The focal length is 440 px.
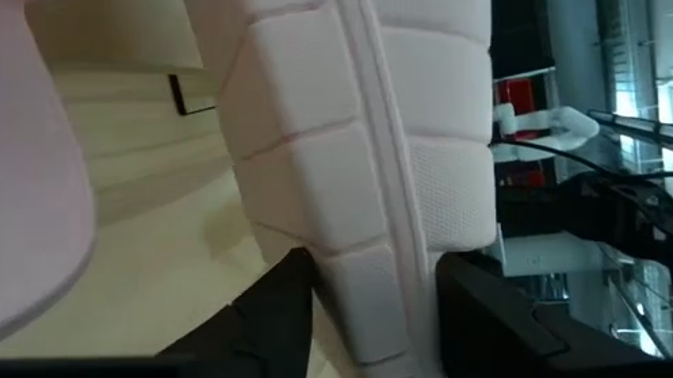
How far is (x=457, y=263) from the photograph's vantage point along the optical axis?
0.307 ft

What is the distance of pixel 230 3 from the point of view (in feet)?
0.30

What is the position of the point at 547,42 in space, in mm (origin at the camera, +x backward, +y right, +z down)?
(-4695, 2246, -1556)

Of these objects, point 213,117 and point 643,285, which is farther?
point 643,285

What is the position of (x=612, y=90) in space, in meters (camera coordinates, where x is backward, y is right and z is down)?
(-4.338, 2.719, -0.973)

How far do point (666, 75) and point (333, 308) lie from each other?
16.027 feet

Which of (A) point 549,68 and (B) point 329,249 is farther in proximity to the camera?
(A) point 549,68

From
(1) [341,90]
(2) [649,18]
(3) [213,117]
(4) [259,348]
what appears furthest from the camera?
(2) [649,18]

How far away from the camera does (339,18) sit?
8.5 cm

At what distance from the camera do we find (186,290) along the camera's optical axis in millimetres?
383

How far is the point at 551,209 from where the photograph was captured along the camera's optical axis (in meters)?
0.53

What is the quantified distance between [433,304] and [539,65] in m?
5.29

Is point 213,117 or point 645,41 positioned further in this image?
point 645,41

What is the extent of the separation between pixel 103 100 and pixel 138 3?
0.19 metres

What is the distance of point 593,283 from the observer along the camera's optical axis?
4799 millimetres

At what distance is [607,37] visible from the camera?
4.38m

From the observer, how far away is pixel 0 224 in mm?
84

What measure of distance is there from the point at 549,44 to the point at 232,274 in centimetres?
512.7

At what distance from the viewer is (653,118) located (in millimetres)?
3980

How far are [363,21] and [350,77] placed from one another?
0.01 meters

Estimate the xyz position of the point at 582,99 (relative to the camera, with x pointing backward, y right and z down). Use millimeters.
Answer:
(-4588, 2564, -930)

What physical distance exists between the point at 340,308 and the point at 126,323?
0.917ft

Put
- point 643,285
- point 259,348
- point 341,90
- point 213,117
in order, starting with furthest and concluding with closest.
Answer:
point 643,285, point 213,117, point 341,90, point 259,348
